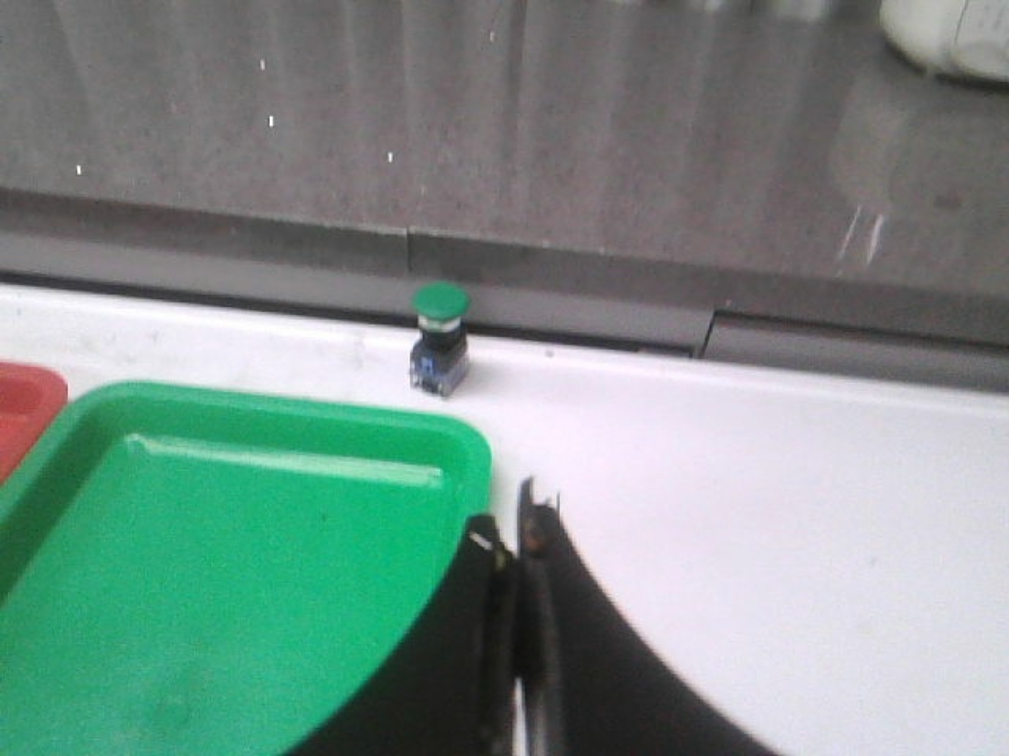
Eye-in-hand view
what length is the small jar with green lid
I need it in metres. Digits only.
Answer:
0.079
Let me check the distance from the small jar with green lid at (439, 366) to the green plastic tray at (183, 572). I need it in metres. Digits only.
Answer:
0.201
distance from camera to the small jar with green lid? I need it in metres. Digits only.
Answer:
0.530
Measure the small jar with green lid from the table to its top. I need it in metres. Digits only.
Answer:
0.073
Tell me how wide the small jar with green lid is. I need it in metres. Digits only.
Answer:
0.032
